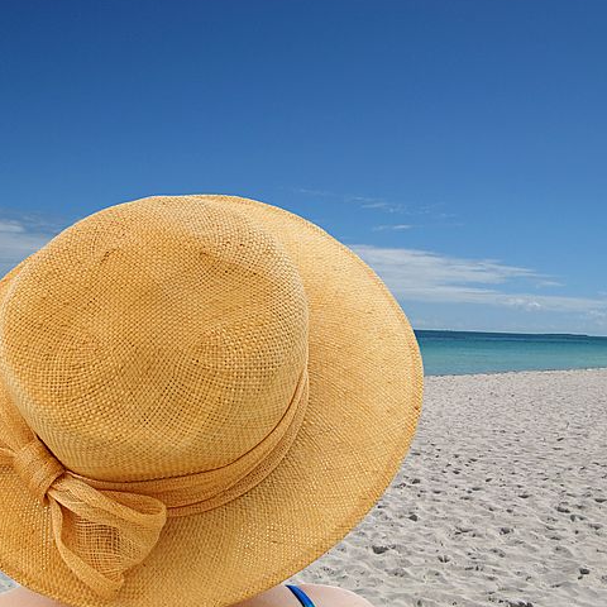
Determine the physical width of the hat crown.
18.9 cm or so.
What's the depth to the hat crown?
73.3 cm, roughly.
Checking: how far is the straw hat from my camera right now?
That's 73.2 cm.
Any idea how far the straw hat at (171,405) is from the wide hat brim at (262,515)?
About 12.1 cm, straight-line.
